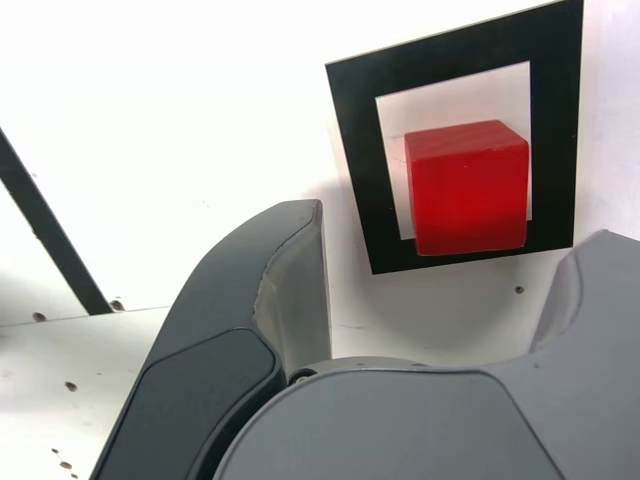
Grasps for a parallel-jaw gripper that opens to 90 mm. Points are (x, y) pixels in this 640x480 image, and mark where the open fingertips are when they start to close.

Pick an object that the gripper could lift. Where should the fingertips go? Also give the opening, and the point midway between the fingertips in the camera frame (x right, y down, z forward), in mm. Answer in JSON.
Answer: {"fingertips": [[383, 188], [533, 169]], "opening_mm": 63, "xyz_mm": [60, -26, 169]}

